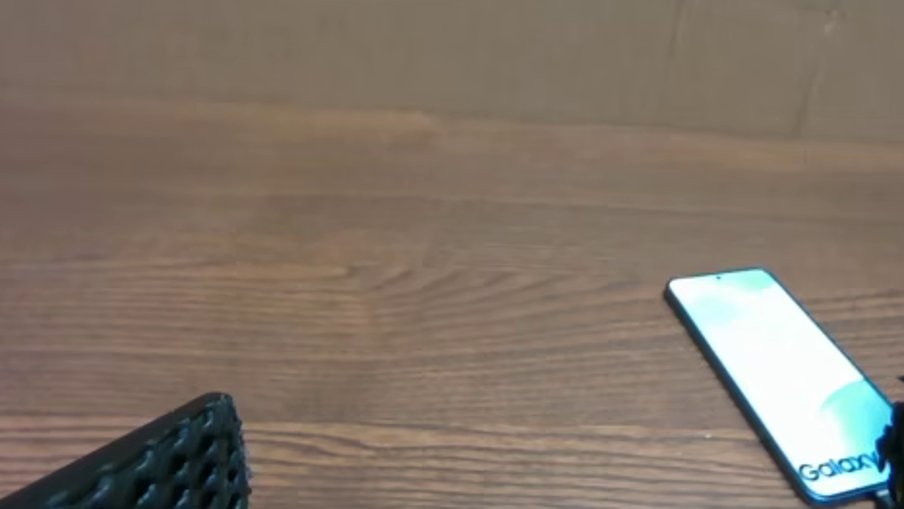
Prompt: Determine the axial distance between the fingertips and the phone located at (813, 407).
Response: 6.6 in.

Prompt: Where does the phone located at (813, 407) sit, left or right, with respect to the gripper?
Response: Right.

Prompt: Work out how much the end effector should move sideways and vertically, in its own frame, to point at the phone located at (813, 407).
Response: Right 5.3 in / down 6.2 in.

